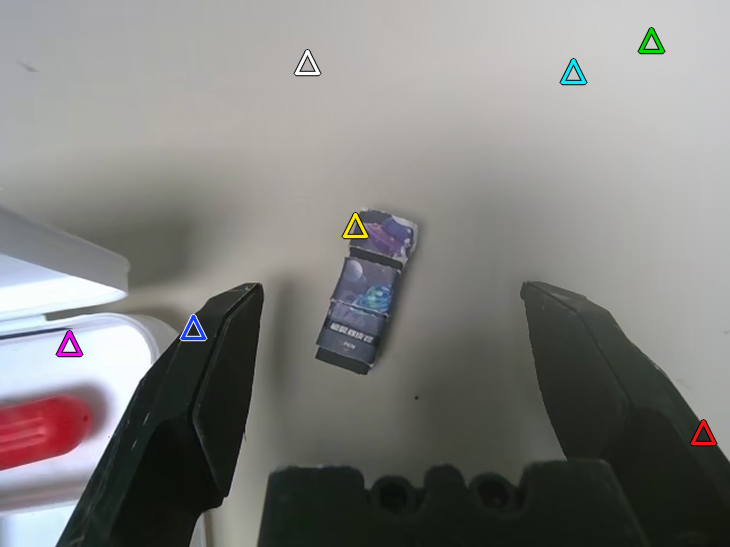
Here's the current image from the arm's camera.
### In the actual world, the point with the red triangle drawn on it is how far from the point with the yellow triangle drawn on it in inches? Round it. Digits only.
4

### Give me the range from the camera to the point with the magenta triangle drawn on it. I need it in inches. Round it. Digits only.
5

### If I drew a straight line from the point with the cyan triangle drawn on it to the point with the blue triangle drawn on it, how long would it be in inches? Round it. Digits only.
5

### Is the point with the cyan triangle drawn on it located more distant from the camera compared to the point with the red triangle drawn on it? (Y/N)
Y

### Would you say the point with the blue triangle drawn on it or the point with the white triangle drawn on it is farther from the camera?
point with the white triangle drawn on it

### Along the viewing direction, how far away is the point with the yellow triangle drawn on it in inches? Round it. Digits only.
5

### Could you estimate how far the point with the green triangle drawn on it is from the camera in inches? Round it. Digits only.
5

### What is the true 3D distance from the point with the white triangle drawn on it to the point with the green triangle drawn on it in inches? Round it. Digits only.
4

